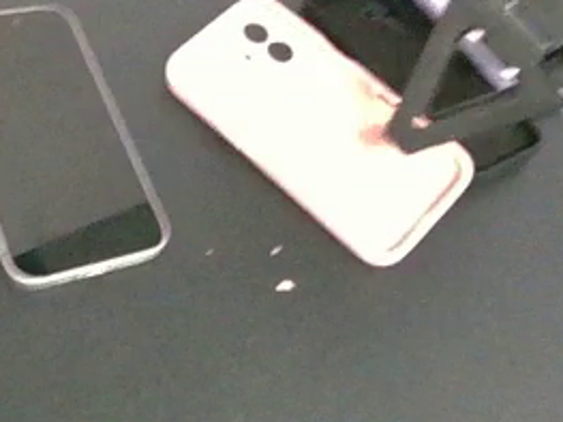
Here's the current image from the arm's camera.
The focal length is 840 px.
Let me know the length of the pale pink case.
Answer:
6in.
Need depth of the pale pink case from the camera.
Answer:
17in.
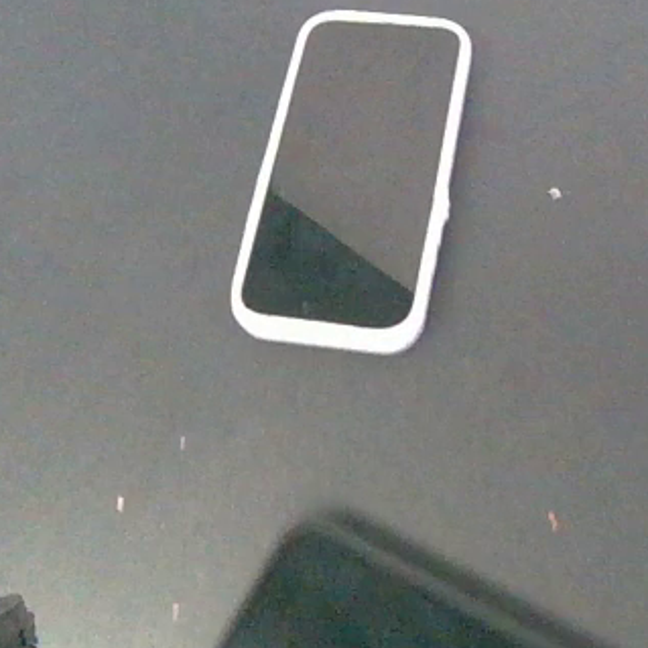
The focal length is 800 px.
Need depth of the white-rimmed phone case at (263, 326) from the camera.
Answer:
12in.
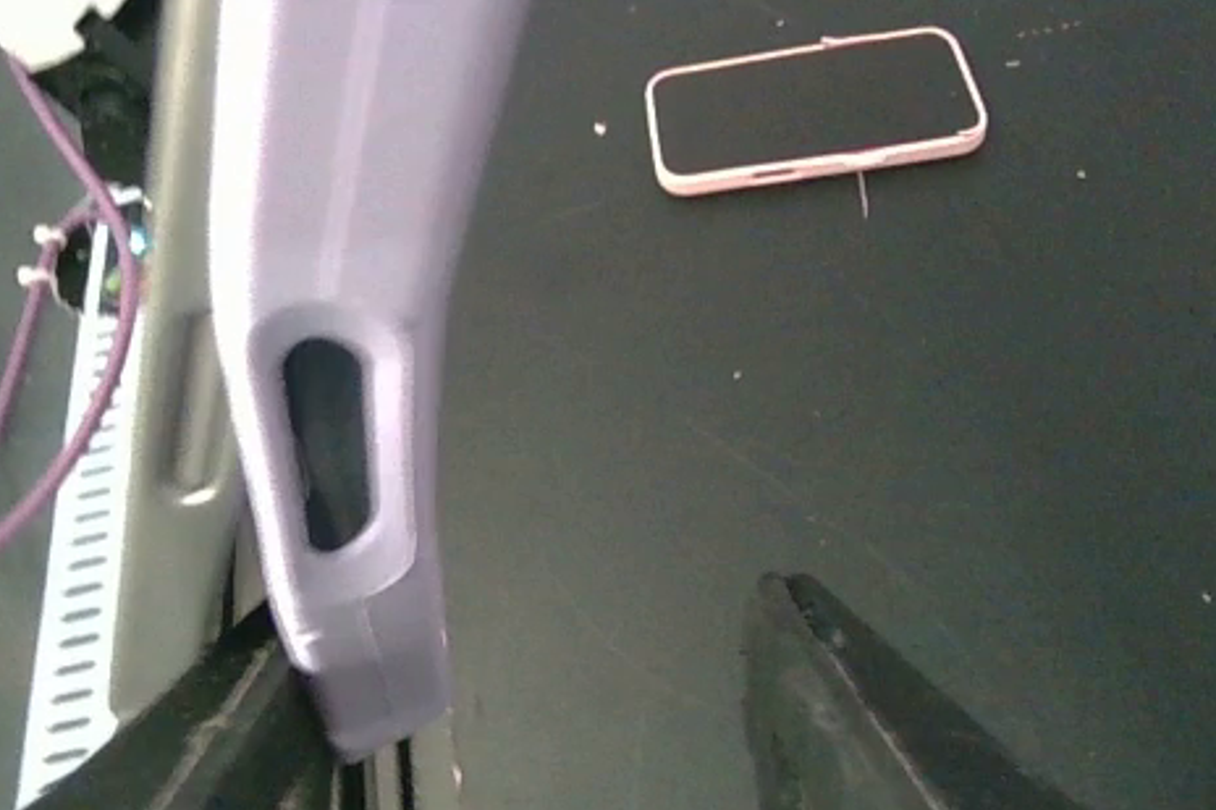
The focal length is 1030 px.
Need depth of the pink case from the camera.
Answer:
18in.
